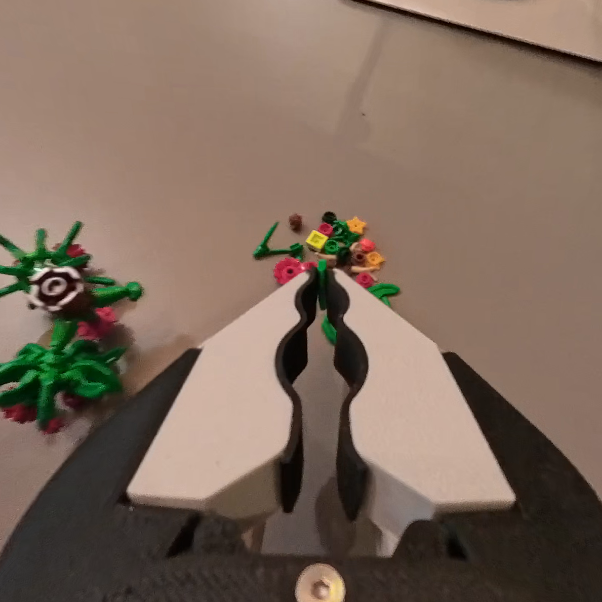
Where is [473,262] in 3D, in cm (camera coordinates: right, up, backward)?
(8.6, 1.9, -19.8)

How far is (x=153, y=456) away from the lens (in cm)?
7.1

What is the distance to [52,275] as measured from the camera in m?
0.143

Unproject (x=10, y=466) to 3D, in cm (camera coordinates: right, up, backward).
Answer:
(-10.5, -6.1, -15.4)

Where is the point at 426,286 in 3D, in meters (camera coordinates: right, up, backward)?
(0.060, 0.007, -0.191)

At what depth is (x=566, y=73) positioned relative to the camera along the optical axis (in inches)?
10.40

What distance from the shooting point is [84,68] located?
249mm

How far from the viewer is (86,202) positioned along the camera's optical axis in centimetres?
20.7

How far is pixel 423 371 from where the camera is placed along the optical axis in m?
0.087

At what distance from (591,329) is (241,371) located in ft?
0.579

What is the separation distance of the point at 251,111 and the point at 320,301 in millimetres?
147

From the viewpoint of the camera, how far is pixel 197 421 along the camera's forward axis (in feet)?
0.255

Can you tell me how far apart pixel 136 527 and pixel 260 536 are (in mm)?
97

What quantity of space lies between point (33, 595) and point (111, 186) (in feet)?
0.635

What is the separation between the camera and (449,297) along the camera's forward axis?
0.621 ft

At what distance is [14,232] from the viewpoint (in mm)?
198
